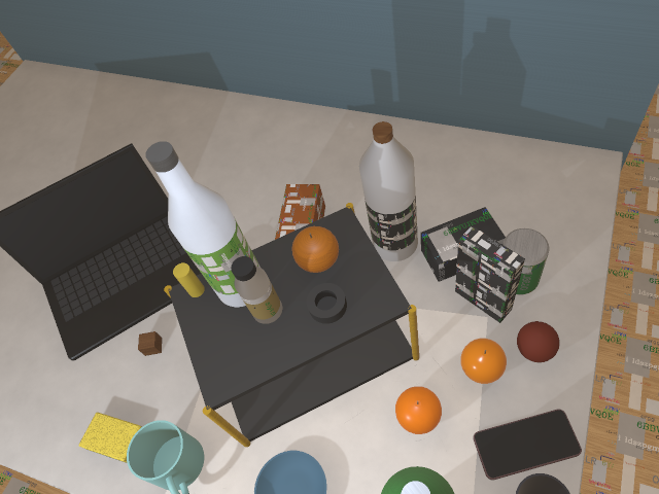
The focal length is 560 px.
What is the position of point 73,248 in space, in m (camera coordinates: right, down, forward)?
(-0.509, 0.003, 1.133)

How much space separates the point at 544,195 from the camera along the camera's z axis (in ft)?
3.550

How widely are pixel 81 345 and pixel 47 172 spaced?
1.638 feet

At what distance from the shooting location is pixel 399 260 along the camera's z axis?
1054mm

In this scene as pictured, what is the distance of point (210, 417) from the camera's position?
767 millimetres

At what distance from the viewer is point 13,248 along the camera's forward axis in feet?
3.515

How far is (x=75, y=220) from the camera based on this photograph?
1.098 meters

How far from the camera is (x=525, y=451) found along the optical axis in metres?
0.831

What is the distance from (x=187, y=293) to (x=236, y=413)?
227 millimetres

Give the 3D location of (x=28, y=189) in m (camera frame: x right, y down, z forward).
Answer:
(-0.694, -0.132, 1.318)

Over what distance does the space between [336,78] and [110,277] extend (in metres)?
0.631

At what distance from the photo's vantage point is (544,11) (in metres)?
0.921

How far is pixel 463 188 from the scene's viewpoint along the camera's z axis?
1121 mm

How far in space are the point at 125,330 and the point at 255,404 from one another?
312mm

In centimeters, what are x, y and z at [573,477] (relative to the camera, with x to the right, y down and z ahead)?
(36.2, 34.2, 80.9)

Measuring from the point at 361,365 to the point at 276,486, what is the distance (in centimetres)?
23.1

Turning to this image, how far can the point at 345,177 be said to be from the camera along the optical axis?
3.895ft

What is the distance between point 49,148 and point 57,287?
0.426 metres
